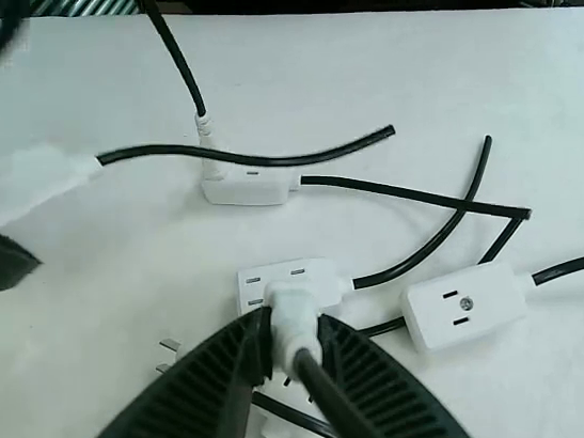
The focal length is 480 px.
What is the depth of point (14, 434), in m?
0.239
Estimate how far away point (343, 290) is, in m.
0.229
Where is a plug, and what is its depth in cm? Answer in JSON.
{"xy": [454, 309], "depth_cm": 21.0}
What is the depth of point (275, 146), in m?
0.305
